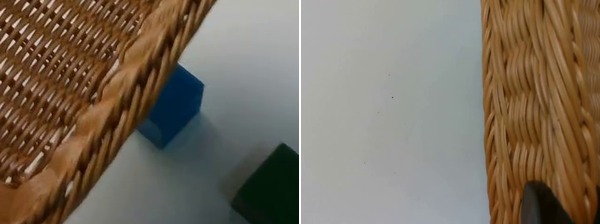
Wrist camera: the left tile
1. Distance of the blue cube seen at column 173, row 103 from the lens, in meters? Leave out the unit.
0.373
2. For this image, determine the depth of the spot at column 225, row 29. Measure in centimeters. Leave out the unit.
45.6
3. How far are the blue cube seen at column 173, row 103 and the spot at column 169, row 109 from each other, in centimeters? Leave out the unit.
0.6
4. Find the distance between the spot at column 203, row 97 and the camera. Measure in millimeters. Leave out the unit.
431
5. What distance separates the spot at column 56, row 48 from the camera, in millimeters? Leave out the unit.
311
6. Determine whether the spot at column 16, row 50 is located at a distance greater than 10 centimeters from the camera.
yep
